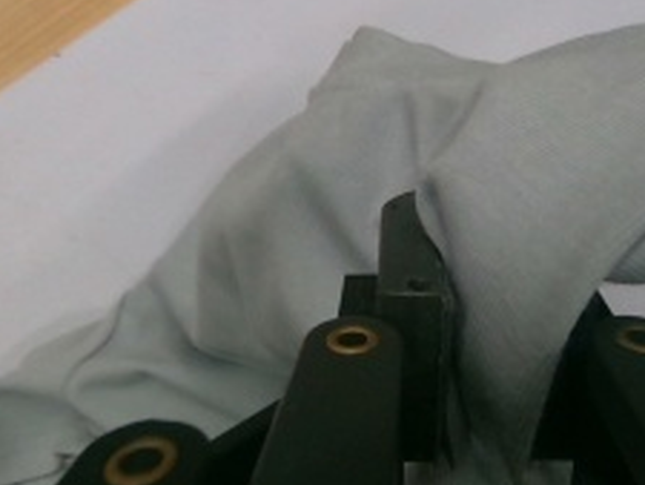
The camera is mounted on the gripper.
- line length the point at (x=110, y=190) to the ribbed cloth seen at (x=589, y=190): 27.9 cm
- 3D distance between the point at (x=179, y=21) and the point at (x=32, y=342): 18.0 cm
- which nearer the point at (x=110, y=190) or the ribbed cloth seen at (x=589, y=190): the ribbed cloth seen at (x=589, y=190)
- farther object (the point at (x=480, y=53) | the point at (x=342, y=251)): the point at (x=480, y=53)
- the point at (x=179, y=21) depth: 34.5 cm
